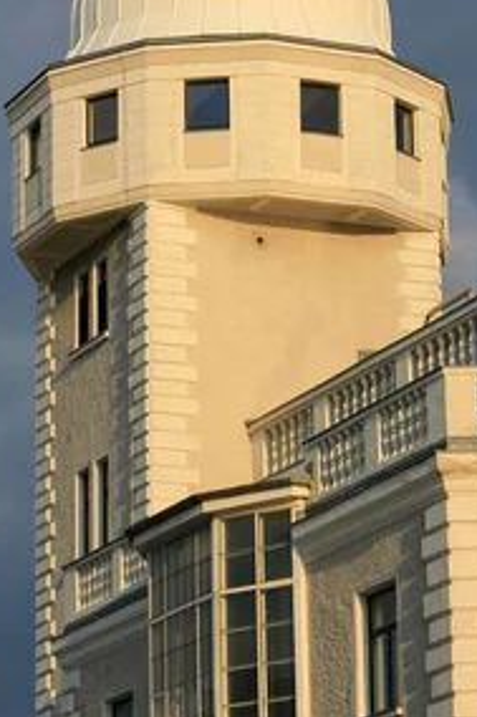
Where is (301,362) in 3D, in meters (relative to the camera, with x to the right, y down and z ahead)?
(1.00, 0.06, 52.51)

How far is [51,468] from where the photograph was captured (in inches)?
2195

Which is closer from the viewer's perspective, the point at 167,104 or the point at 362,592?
the point at 362,592

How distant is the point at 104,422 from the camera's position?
5376cm

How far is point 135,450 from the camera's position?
52.1m

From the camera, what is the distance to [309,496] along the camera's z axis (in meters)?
45.4

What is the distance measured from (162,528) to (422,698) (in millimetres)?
7562

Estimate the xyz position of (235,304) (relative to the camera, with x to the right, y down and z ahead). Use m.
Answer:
(-0.04, -0.86, 52.75)

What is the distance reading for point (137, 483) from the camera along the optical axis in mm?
51806

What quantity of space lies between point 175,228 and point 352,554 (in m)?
10.1

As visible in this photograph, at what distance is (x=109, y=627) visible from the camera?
51650 millimetres

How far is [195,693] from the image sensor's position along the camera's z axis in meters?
46.6

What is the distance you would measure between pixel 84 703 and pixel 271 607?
815 cm

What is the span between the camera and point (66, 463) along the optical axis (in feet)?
181

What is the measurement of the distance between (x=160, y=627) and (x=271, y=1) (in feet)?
37.9

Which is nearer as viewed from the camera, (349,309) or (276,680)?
(276,680)

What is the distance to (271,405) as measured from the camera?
52223 mm

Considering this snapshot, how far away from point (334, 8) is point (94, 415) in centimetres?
780

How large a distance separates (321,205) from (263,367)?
9.10 ft

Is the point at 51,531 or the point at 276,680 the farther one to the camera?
the point at 51,531

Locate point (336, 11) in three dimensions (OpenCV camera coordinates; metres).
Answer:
(1.63, -5.74, 54.82)
